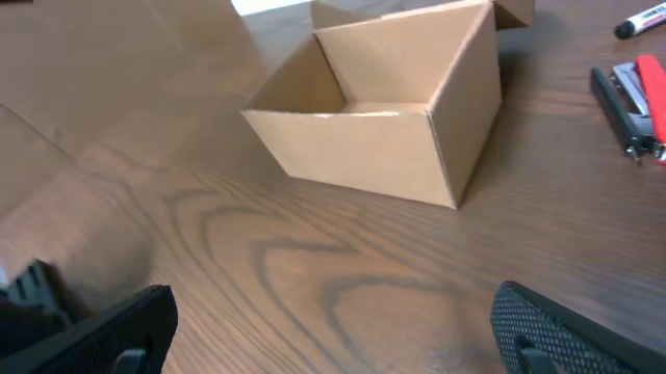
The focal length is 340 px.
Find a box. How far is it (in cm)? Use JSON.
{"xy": [408, 140], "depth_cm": 22.5}
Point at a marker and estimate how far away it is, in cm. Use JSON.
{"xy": [646, 20], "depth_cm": 29.6}
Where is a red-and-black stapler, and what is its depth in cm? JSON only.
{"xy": [632, 97], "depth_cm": 24.5}
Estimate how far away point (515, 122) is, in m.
0.30
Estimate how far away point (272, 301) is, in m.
0.29
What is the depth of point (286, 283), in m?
0.29
